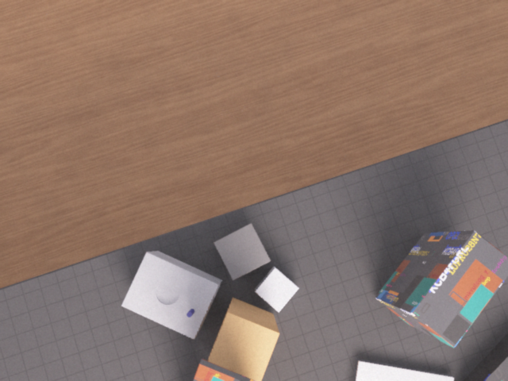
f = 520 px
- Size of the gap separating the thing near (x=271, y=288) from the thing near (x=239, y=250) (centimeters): 0.9 cm
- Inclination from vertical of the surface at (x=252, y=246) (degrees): 90 degrees
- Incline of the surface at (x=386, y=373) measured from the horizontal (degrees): 0 degrees
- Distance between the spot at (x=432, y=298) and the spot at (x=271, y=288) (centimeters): 17.3 cm
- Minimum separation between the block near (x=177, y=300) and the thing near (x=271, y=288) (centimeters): 3.9 cm
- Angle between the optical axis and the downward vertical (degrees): 6 degrees
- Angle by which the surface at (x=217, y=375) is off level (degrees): 59 degrees
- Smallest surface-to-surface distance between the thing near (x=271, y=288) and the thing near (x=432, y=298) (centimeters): 9.1 cm
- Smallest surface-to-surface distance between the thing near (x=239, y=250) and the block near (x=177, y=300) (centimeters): 1.3 cm
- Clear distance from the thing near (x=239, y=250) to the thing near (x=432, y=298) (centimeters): 12.9 cm
